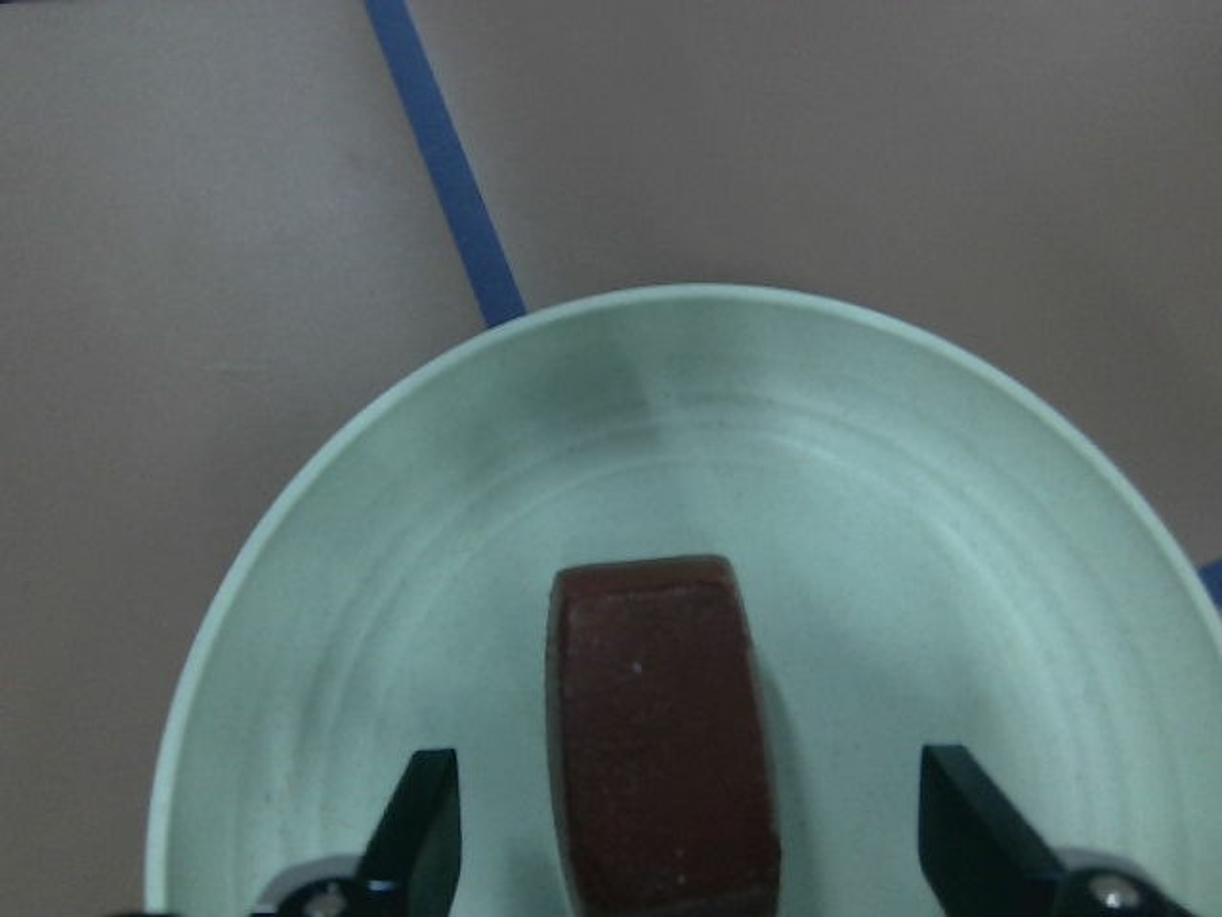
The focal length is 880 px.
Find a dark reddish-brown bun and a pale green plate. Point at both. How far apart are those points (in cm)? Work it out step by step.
Dark reddish-brown bun: at (663, 725), depth ~ 13.7 cm
Pale green plate: at (860, 499), depth ~ 19.1 cm
Offset in the image plane ~ 5.6 cm
Depth offset = 19.1 - 13.7 = 5.4 cm
Straight-line distance = sqrt(offset in the image plane**2 + depth offset**2) = sqrt(5.6**2 + 5.4**2) = 7.8 cm
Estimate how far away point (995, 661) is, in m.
0.18
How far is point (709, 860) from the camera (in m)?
0.13
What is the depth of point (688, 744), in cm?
13.7
